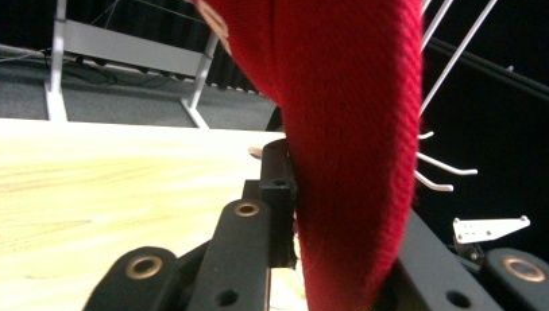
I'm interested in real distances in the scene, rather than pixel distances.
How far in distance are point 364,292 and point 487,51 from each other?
129.9 centimetres

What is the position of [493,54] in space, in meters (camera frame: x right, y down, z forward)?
(0.779, -0.361, 1.036)

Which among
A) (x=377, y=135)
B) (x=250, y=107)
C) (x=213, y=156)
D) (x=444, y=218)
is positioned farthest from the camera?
(x=250, y=107)

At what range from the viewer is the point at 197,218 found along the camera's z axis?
372mm

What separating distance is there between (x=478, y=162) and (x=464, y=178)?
7.5 cm

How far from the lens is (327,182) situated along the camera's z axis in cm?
7.0

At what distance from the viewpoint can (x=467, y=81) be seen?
1.091 m

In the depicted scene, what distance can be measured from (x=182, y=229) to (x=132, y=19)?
1.682m

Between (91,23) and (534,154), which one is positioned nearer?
(534,154)

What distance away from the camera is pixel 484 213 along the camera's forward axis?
1049mm

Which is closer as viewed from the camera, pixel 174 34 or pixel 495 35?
pixel 495 35

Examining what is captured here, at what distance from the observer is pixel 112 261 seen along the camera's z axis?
0.279 meters

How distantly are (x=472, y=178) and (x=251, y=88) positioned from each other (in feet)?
6.224

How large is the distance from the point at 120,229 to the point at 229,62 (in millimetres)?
2146

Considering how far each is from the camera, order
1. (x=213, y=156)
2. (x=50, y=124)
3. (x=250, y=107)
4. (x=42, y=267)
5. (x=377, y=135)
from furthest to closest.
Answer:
1. (x=250, y=107)
2. (x=213, y=156)
3. (x=50, y=124)
4. (x=42, y=267)
5. (x=377, y=135)

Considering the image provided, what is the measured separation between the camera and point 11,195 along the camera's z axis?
290mm

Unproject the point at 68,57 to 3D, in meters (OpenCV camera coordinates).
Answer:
(-1.228, -0.587, 1.725)

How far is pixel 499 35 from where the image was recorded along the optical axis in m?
1.026

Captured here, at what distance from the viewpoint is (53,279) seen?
0.246 m

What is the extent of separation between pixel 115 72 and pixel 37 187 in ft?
6.141

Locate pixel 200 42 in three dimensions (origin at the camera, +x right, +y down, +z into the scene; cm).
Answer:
(-48.1, -73.6, 189.3)

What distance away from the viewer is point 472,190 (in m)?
1.077

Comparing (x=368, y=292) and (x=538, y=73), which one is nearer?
(x=368, y=292)
